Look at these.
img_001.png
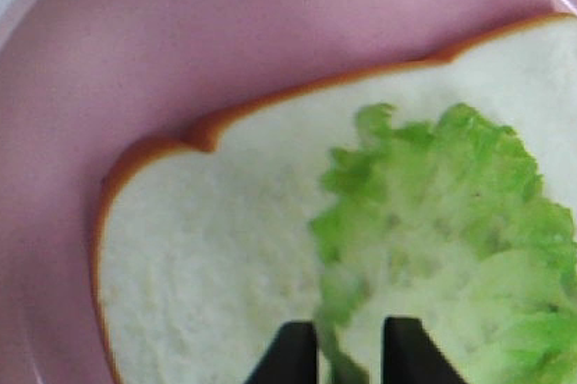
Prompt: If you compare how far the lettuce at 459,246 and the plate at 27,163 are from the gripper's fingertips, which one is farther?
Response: the plate

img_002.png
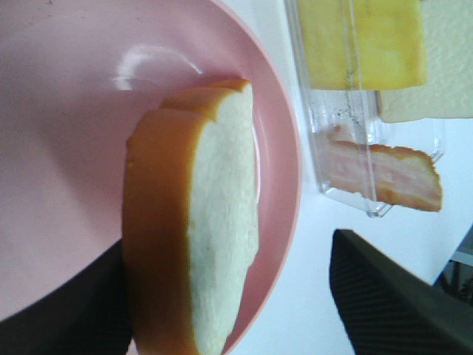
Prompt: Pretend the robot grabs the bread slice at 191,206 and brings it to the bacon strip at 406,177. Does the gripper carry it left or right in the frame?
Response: right

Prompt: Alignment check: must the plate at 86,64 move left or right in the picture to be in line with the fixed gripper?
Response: right

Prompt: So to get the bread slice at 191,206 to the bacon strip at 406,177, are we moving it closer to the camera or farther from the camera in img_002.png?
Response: farther

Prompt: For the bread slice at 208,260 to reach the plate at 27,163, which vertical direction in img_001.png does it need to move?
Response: up

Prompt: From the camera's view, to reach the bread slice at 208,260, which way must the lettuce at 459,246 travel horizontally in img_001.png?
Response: left

